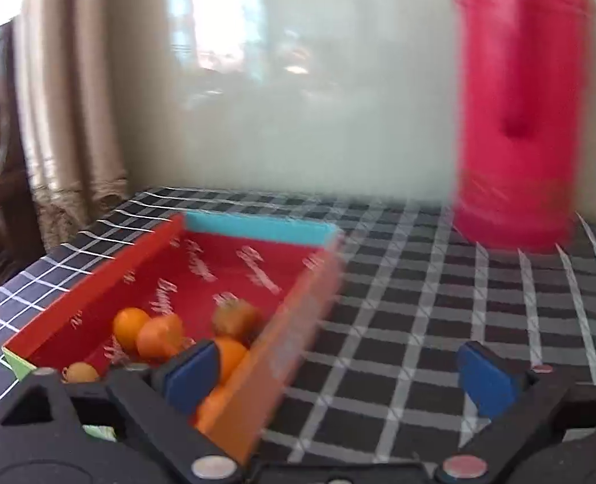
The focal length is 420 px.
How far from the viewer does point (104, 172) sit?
66.9cm

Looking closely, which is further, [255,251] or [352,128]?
[352,128]

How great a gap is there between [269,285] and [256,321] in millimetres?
78

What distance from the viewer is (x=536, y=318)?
0.991 ft

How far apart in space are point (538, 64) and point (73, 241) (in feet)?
1.892

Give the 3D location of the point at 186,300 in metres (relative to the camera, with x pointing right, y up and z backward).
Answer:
(-0.101, -0.052, -0.371)

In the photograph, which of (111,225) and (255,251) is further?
(111,225)

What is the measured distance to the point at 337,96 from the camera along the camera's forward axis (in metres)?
0.561

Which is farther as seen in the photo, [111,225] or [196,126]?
[196,126]

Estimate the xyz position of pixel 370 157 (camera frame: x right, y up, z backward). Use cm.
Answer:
(10.0, 11.7, -57.7)

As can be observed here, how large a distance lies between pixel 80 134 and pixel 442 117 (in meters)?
0.569

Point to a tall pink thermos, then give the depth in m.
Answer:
(523, 97), 0.332 m

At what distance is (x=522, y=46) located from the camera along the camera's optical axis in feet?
0.997

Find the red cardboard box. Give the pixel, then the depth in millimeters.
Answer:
[289, 343], 264 millimeters

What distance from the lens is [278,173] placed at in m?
0.641

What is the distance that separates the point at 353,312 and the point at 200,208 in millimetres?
321

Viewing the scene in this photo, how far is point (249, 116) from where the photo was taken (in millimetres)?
623

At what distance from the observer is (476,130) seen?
396 mm

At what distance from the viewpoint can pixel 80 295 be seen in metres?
0.294
